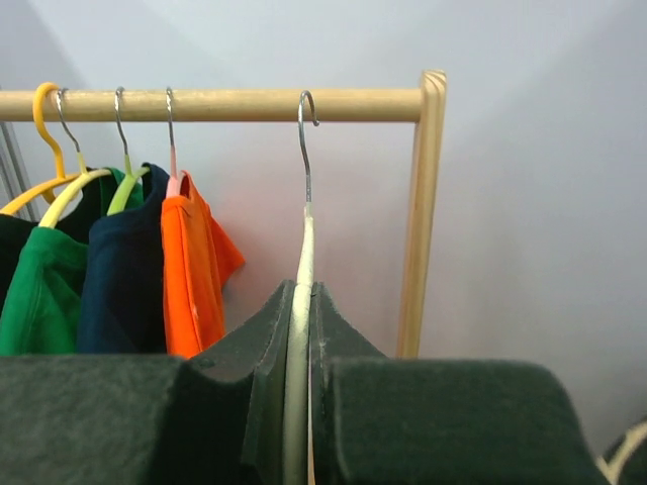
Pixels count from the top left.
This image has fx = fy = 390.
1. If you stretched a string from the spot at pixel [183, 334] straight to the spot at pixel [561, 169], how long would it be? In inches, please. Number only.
18
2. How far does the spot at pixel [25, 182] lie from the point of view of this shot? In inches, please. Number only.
30
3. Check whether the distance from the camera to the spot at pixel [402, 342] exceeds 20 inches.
Nope.
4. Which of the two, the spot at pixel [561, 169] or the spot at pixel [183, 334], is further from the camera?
spot at pixel [561, 169]
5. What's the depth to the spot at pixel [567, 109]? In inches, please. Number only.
17
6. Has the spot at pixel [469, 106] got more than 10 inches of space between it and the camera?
Yep.
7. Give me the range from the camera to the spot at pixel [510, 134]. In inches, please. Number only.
18
